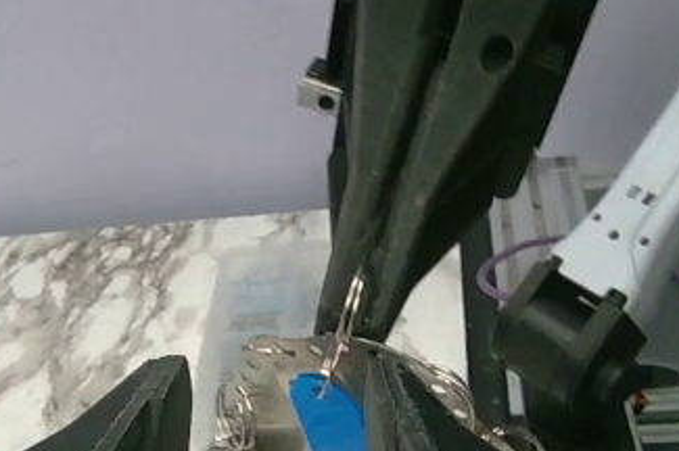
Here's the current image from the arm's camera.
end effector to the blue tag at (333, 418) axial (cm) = 2.4
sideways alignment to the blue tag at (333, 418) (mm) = right: 12
